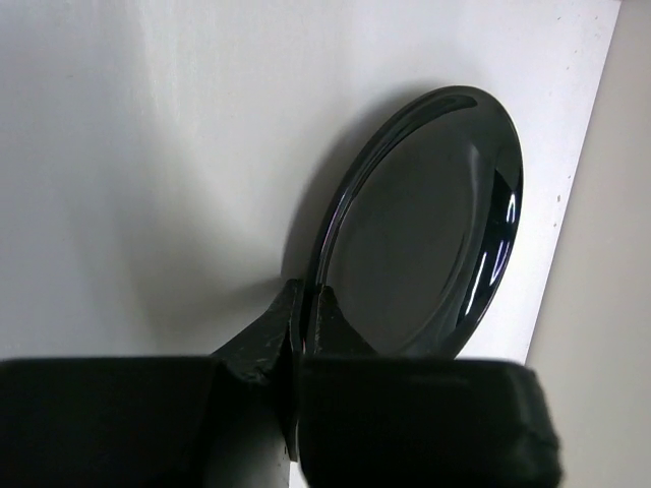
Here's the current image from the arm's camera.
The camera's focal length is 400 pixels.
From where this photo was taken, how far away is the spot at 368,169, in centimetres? About 15.1cm from the camera.
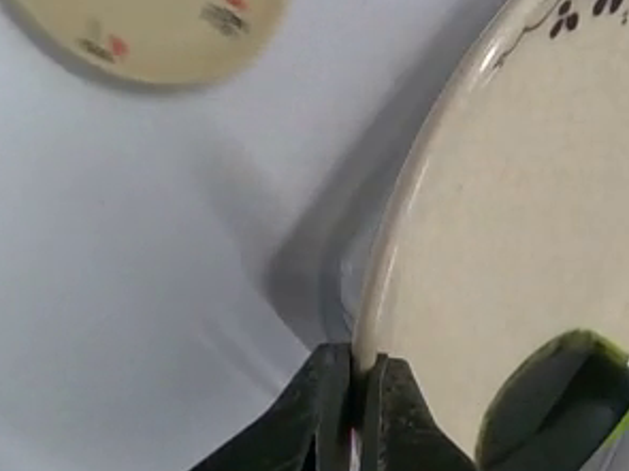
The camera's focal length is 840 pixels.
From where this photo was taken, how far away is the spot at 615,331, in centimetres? About 21.8cm from the camera.
